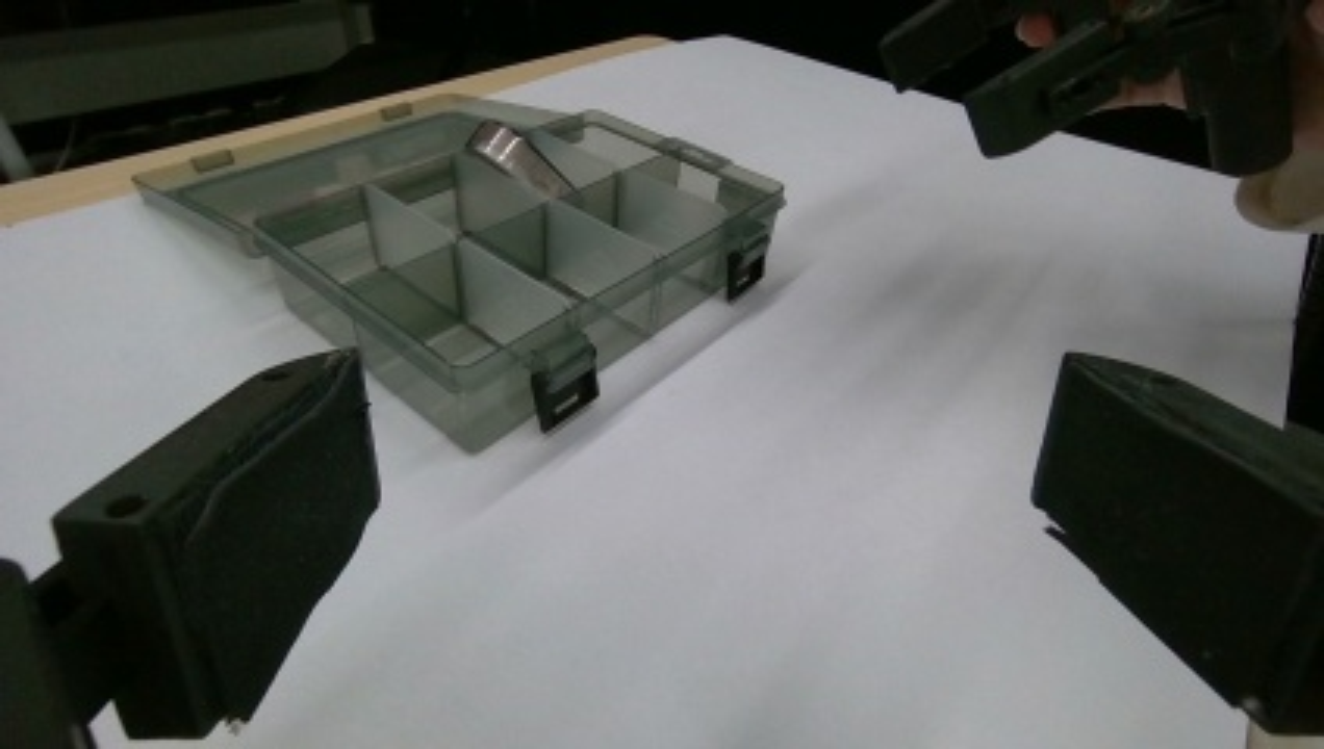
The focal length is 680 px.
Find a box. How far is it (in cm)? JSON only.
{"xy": [469, 422], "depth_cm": 22.7}
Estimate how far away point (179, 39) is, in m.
1.512
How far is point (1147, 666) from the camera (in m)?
0.197
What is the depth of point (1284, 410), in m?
0.297
